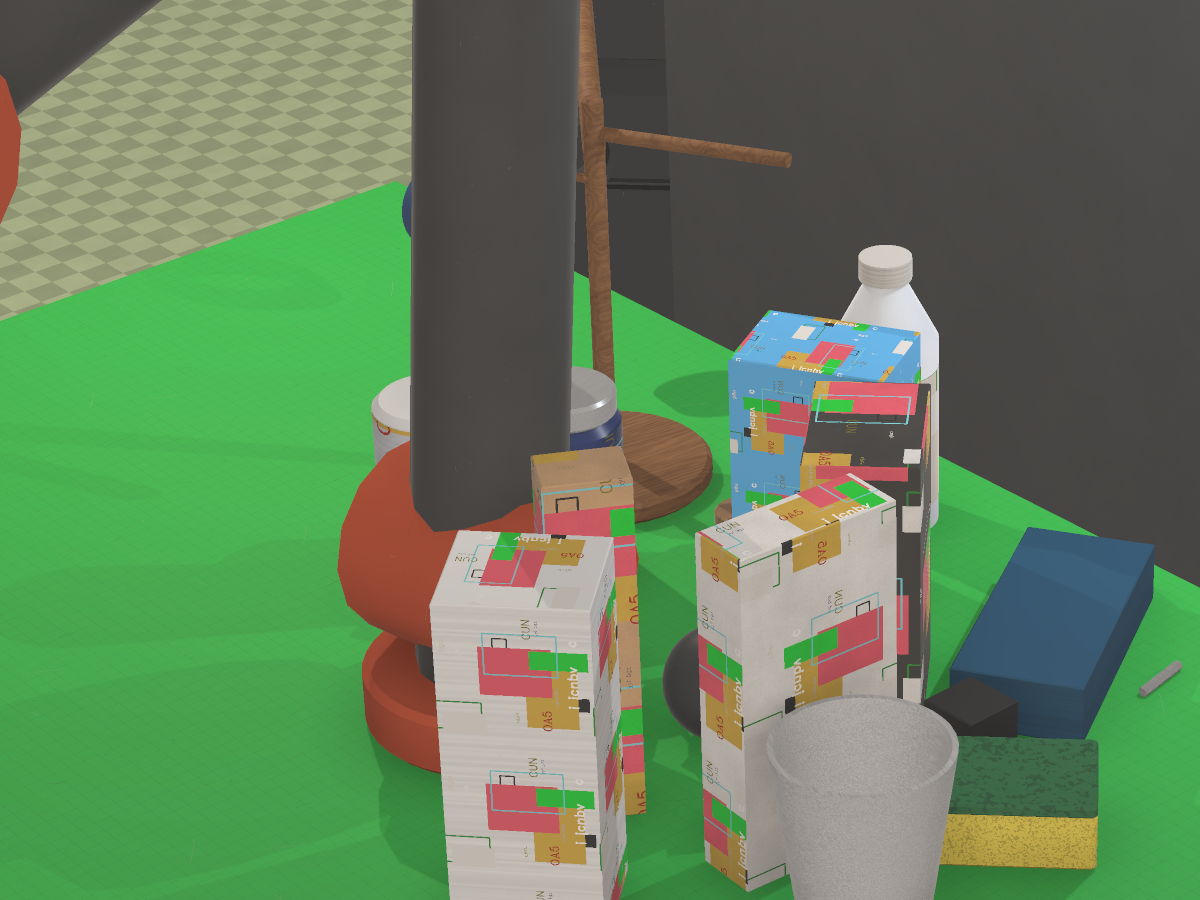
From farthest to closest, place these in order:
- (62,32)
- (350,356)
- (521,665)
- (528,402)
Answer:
(350,356) → (528,402) → (521,665) → (62,32)

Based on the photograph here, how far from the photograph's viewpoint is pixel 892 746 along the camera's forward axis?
1893mm

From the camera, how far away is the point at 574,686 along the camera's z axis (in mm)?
1812

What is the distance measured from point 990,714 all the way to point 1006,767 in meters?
0.055

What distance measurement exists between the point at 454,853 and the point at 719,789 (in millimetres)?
139

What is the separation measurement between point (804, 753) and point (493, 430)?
0.231 metres

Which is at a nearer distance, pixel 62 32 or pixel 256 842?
pixel 62 32

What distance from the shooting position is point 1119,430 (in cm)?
256.9

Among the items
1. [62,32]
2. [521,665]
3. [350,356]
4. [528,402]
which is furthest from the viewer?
[350,356]

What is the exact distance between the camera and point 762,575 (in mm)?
1844

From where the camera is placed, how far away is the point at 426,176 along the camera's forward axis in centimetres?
192.4

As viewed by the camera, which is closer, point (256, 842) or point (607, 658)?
point (607, 658)

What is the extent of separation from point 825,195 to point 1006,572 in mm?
668

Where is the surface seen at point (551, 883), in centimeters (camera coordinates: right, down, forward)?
(-2.3, 20.8, 186.7)

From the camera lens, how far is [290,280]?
8.402 feet

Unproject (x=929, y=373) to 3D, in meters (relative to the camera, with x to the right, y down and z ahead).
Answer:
(0.185, -0.043, 2.187)

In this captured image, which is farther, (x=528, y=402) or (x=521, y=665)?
(x=528, y=402)

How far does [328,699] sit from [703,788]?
263 millimetres

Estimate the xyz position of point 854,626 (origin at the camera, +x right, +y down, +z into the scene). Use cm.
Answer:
(12.4, 8.6, 189.4)

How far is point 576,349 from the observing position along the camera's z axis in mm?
2455

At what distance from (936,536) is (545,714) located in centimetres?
46.6

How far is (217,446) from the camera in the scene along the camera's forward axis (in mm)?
2359

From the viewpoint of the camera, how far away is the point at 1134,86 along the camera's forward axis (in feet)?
8.034
